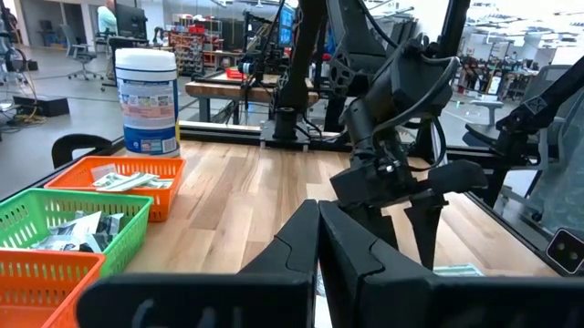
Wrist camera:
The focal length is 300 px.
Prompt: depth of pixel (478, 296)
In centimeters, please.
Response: 3.5cm, roughly.

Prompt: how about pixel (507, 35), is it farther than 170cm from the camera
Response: Yep

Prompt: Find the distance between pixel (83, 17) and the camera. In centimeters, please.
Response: That's 427.9cm.

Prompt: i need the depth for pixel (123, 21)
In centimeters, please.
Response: 374.9cm.

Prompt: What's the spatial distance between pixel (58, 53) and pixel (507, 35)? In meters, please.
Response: Estimated: 6.373m.

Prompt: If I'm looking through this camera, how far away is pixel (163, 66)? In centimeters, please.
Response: Close to 57.1cm.

